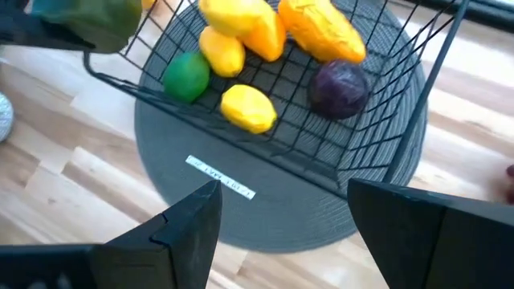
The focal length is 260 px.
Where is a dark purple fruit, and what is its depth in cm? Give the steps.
Location: (338, 87)
Edge pixels: (308, 100), (367, 81)
Apparent size = sqrt((367 - 308)**2 + (100 - 81)**2) = 62 px
True size ~ 6.4 cm
Distance = focal length * true size / apparent size = 260 * 6.4 / 62 = 26.8 cm
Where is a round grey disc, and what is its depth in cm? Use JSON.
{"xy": [265, 200], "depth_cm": 31.2}
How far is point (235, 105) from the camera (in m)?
0.288
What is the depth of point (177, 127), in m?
0.346
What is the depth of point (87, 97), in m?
0.376
